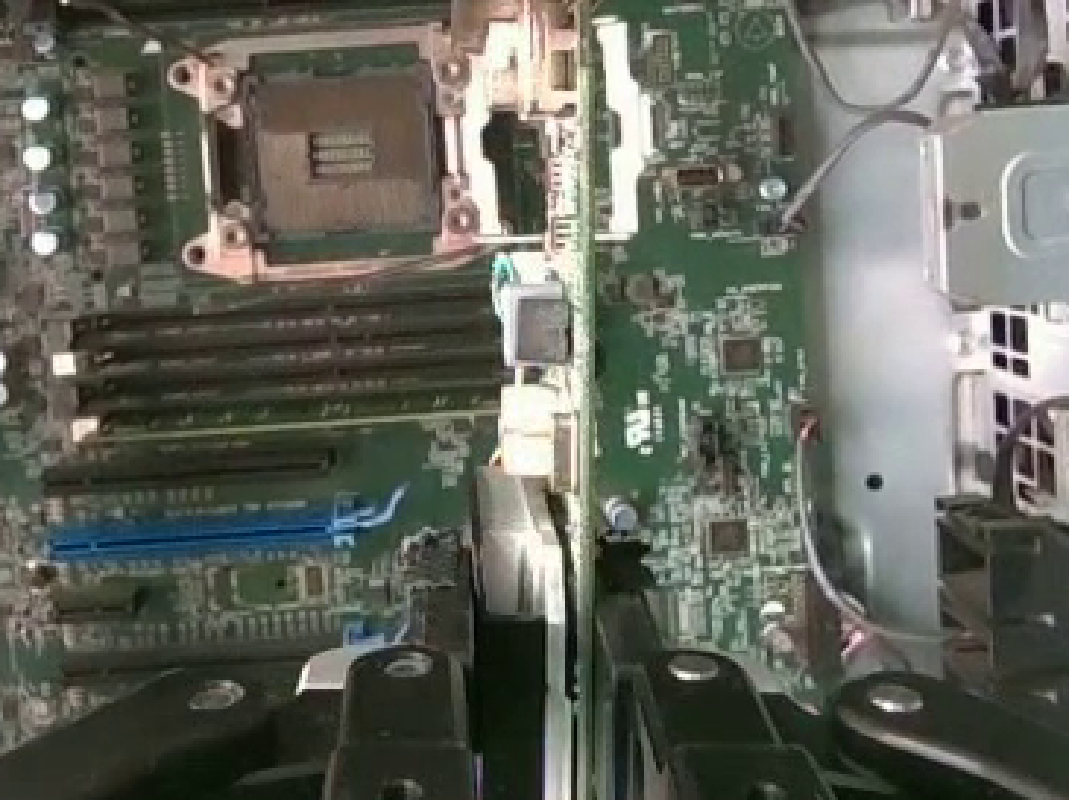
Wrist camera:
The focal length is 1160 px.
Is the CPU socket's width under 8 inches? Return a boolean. True
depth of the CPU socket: 14.1 inches.
